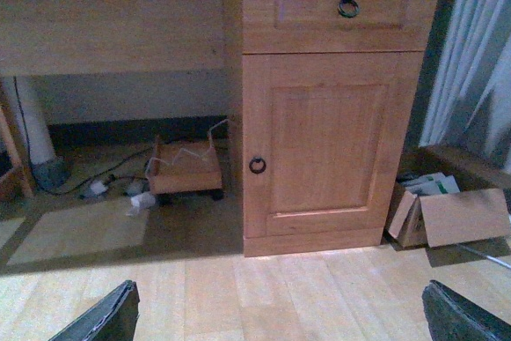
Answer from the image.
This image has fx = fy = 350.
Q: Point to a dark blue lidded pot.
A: no dark blue lidded pot visible
Q: In this image, is the cupboard door at (324,142) narrower than 95 centimeters? Reply YES or NO.
A: YES
